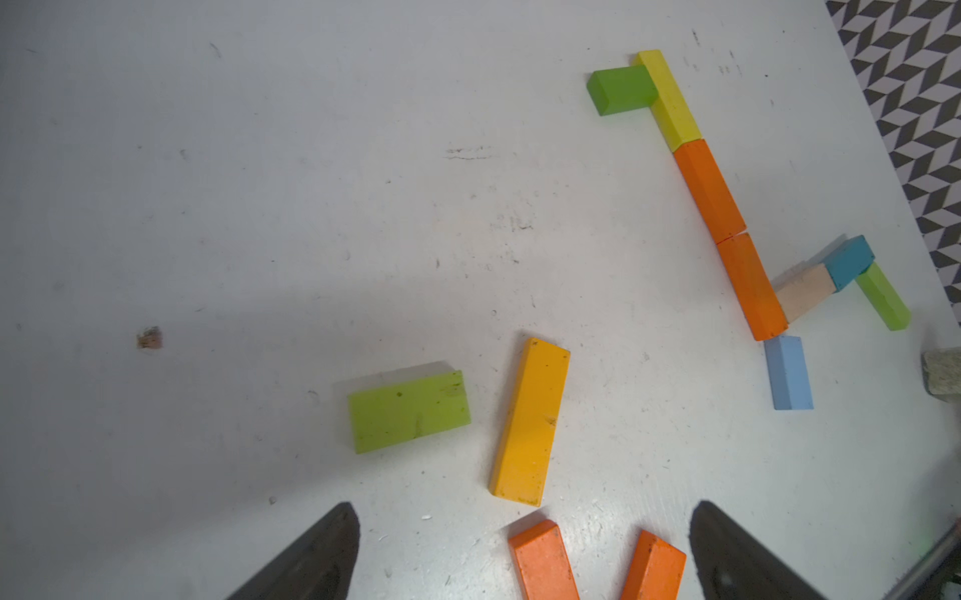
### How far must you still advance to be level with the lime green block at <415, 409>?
about 0.079 m

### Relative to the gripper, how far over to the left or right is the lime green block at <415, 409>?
left: 0.049 m

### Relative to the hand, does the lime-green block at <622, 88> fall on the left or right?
right

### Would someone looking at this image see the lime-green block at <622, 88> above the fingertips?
yes

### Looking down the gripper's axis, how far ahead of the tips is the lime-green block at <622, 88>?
about 0.276 m

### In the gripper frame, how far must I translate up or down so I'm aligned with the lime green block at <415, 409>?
down: 0.035 m

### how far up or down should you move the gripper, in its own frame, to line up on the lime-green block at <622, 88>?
up: 0.123 m

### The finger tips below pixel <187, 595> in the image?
no

